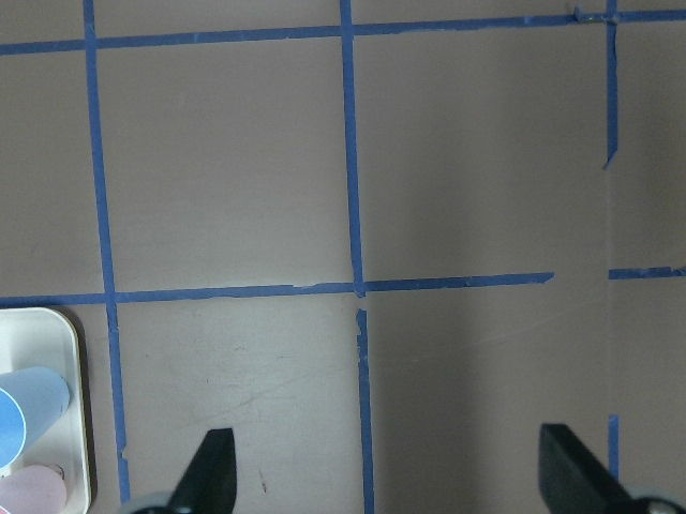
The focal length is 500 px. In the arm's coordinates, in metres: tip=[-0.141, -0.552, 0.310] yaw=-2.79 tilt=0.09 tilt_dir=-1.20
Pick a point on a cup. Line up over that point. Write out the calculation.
Cup: pixel (34, 393)
Where the gripper would land: (362, 312)
Error right in the image ~ -0.286 m
Error up in the image ~ -0.057 m
Image right, in the arm's axes = (cos(yaw), sin(yaw)) = (cos(-2.79), sin(-2.79)) = (-0.939, -0.344)
Image up, in the arm's axes = (-sin(yaw), cos(yaw)) = (0.344, -0.939)
Move = error right * image right + error up * image up = -0.286 * (-0.939, -0.344) + (-0.057) * (0.344, -0.939) = (0.249, 0.152) m
Target = tip + move = (-0.141, -0.552) + (0.249, 0.152) = (0.108, -0.400) m
Length of the move = sqrt(0.249**2 + 0.152**2) = 0.292 m
Already lined up (within 0.02 m)? 0.292 >= 0.02, so no
